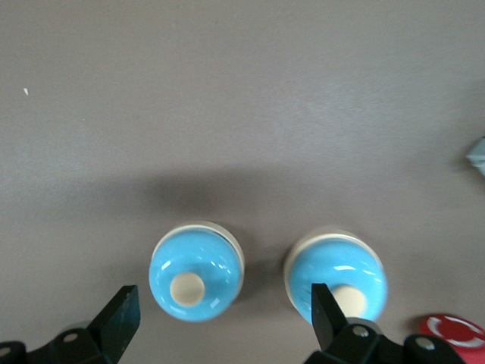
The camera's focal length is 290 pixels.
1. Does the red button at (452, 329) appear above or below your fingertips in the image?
Below
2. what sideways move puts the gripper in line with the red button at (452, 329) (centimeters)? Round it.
Right: 14 cm
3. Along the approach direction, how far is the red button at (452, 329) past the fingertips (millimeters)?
Approx. 17 mm
